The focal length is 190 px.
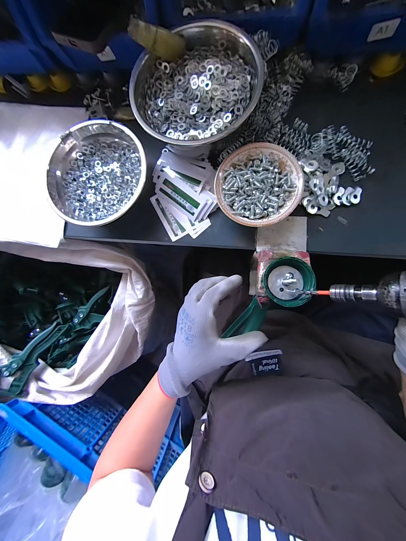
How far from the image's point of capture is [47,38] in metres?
0.307

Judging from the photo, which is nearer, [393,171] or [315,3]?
[315,3]

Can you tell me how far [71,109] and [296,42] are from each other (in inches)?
16.28

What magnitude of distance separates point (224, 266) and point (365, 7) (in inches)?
15.78

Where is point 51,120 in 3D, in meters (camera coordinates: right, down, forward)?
(-0.299, -0.296, 0.382)

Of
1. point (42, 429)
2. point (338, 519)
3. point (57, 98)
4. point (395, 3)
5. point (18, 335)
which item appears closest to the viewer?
point (338, 519)

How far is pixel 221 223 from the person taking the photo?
32.5 cm

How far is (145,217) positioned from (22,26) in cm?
33.2

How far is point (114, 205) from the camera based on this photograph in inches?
12.78

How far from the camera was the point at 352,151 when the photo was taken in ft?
0.978

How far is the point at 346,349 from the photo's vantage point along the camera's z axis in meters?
0.389

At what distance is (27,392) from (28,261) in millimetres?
302

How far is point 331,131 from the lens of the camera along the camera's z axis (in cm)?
30.3

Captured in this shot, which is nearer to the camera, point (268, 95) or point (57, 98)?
point (268, 95)

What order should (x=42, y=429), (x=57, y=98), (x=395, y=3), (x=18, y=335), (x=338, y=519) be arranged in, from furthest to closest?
(x=18, y=335), (x=42, y=429), (x=57, y=98), (x=395, y=3), (x=338, y=519)

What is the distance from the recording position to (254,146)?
0.934ft

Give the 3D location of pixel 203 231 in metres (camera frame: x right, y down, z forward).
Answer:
(0.001, -0.066, 0.329)

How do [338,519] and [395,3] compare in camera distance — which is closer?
[338,519]

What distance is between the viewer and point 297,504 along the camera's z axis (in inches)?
6.05

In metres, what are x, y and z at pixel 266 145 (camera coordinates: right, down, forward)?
(0.093, -0.182, 0.281)

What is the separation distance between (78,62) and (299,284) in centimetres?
53.1

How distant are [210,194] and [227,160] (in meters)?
0.055

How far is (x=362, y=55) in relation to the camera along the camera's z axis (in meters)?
0.292
